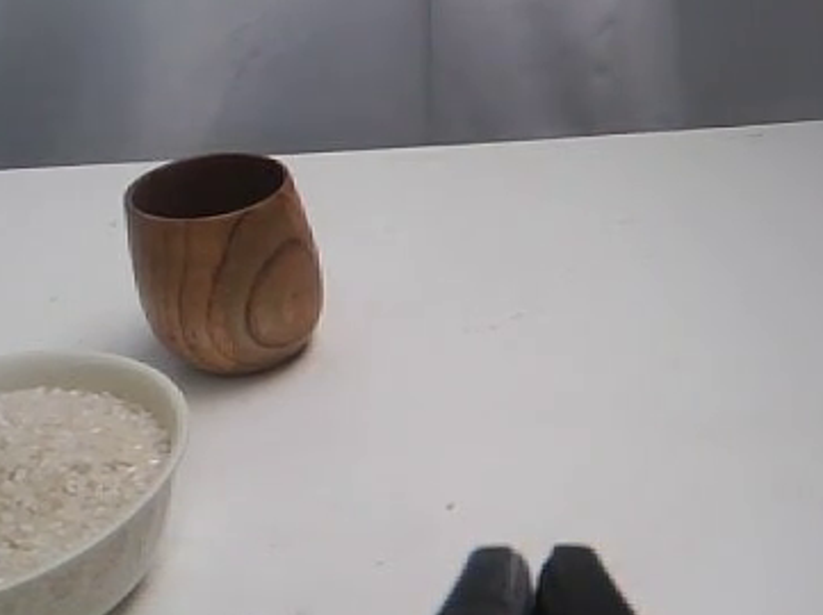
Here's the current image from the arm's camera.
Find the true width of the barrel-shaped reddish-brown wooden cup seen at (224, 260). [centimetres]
7.4

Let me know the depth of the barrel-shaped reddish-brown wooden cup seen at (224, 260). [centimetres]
44.8

